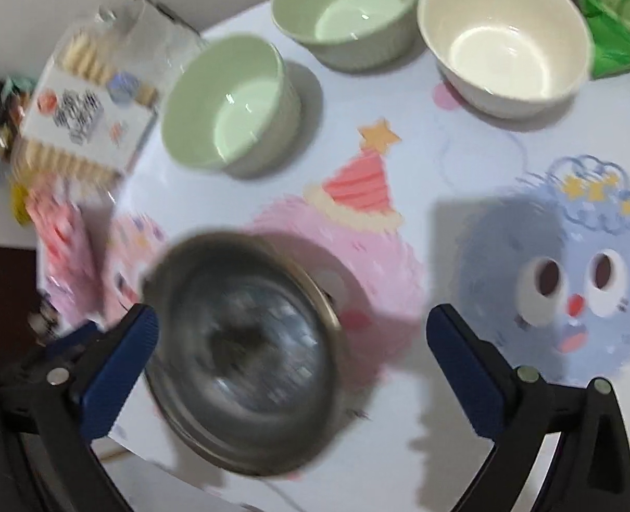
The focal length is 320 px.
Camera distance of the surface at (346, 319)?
~220mm

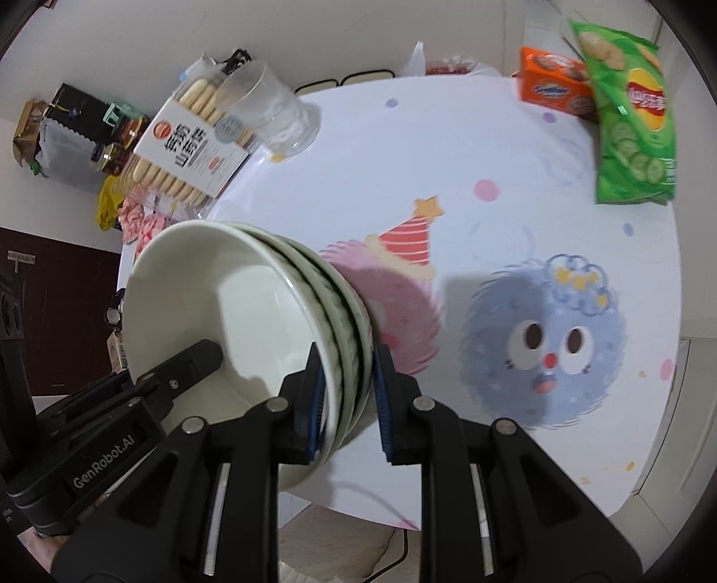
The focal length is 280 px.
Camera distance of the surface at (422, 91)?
~261mm

